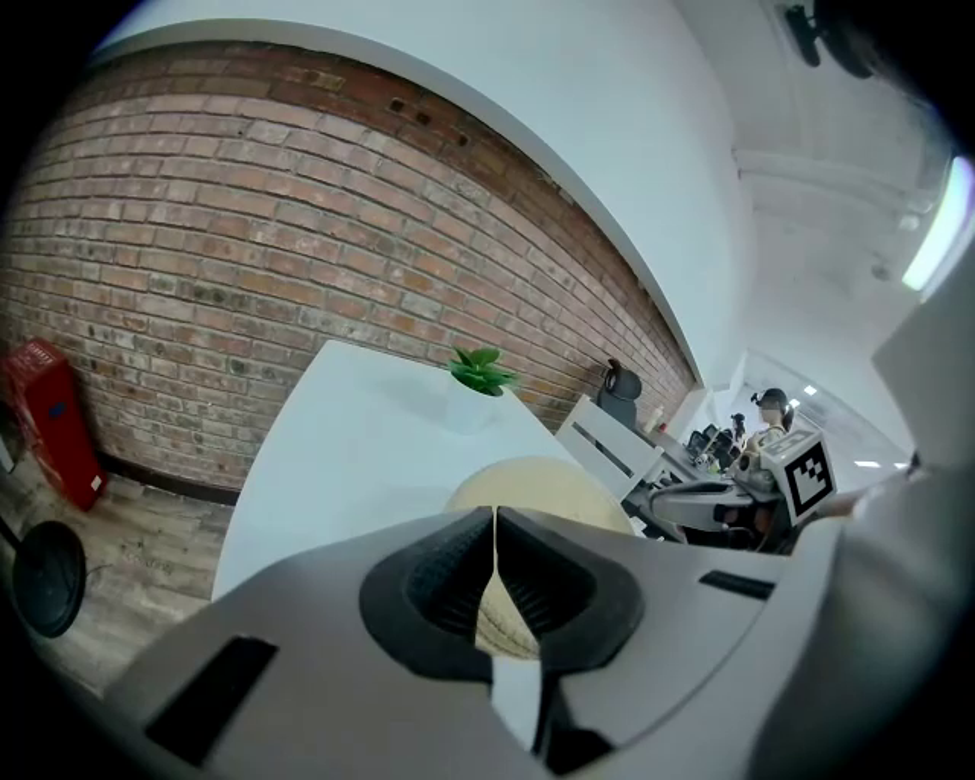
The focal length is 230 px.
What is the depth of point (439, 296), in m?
0.618
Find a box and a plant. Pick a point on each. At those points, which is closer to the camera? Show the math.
Box: pixel (558, 485), depth: about 22.1 cm
Plant: pixel (479, 372), depth: about 39.6 cm
Depths: 22.1 < 39.6
Closer to the camera: box
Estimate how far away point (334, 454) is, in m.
0.255
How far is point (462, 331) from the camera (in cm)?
70.4
